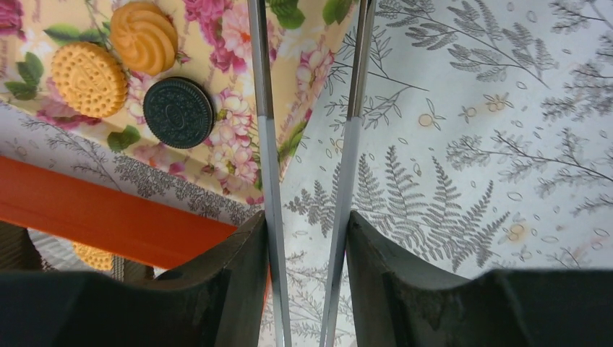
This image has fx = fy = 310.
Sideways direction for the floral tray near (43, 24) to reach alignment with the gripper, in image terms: right.
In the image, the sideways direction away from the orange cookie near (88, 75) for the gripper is right.
